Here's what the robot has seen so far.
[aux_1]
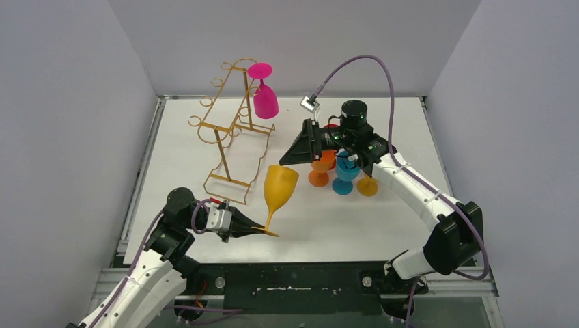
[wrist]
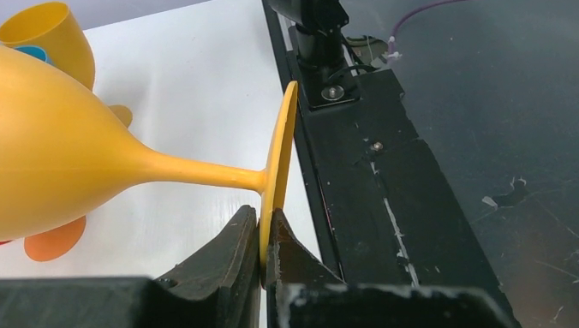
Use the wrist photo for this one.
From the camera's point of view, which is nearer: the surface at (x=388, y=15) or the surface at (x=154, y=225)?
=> The surface at (x=154, y=225).
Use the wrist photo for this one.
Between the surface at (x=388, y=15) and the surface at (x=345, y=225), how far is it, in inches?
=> 15.4 inches.
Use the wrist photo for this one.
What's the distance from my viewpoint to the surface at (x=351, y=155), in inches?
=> 17.3 inches.
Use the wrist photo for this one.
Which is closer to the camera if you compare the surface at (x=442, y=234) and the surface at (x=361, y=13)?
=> The surface at (x=442, y=234).
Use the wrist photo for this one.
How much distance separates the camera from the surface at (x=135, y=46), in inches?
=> 25.9 inches.
